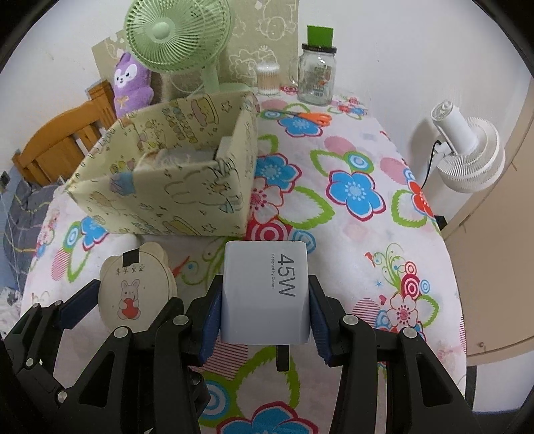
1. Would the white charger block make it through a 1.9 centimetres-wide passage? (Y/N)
N.
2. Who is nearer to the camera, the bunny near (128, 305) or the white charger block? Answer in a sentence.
The white charger block is nearer the lens.
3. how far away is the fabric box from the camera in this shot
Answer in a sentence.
The depth is 15.7 centimetres.
